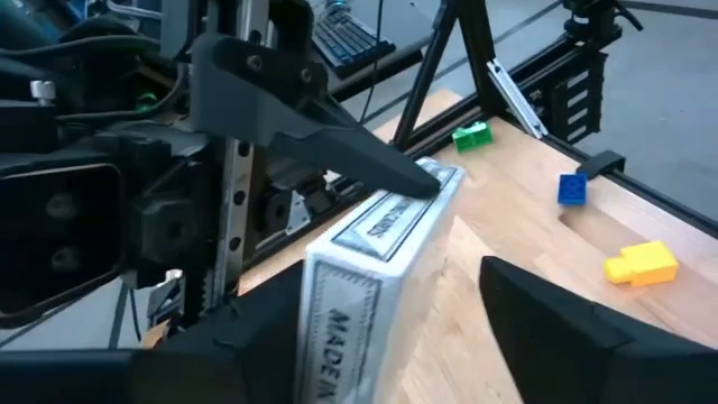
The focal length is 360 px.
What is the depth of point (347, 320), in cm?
7.0
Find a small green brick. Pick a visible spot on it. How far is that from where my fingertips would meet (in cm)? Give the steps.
Where the fingertips would meet: pixel (395, 269), depth ≈ 11.0 cm
Small green brick: pixel (472, 136), depth ≈ 62.1 cm
Forward = object depth − fingertip depth = 62.1 − 11.0 = 51.1 cm
Right of the fingertips ≈ 18.0 cm
Down from the fingertips ≈ -13.8 cm
Total distance = √(forward² + right² + down²) = √(51.1² + 18.0² + (-13.8)²) = 55.9 cm
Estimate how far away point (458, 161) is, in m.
0.629
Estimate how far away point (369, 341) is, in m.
0.070
